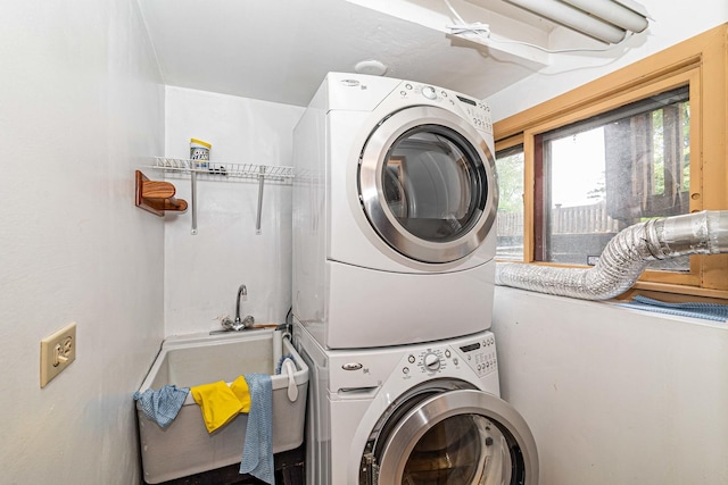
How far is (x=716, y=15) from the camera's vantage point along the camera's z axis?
3.43 ft

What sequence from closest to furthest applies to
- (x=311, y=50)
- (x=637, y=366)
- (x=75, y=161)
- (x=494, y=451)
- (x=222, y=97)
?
(x=75, y=161) → (x=637, y=366) → (x=494, y=451) → (x=311, y=50) → (x=222, y=97)

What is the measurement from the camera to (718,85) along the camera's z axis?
1038 mm

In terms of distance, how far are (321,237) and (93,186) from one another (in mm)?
713

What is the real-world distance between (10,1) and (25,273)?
1.54 ft

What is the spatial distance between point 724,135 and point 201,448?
219cm

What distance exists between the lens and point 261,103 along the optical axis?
211 cm

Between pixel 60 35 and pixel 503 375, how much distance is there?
2016mm

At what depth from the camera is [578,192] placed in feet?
5.02

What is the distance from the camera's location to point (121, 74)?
108cm

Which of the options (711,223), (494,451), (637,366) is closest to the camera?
(711,223)

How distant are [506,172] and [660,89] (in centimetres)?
81

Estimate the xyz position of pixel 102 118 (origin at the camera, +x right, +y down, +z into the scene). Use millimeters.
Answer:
(-754, -358, 910)

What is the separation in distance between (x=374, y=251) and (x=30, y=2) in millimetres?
1029

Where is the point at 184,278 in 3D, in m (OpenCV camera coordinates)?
(-1.09, 0.22, 1.92)

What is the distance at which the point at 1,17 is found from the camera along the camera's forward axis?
0.52 m

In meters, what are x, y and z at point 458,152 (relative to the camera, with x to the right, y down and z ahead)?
(0.42, -0.40, 1.39)

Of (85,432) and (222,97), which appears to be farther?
(222,97)

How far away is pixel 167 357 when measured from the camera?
1.71 m

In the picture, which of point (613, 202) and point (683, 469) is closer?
point (683, 469)

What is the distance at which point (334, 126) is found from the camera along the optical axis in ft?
3.90

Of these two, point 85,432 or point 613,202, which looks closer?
point 85,432

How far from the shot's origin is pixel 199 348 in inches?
70.6
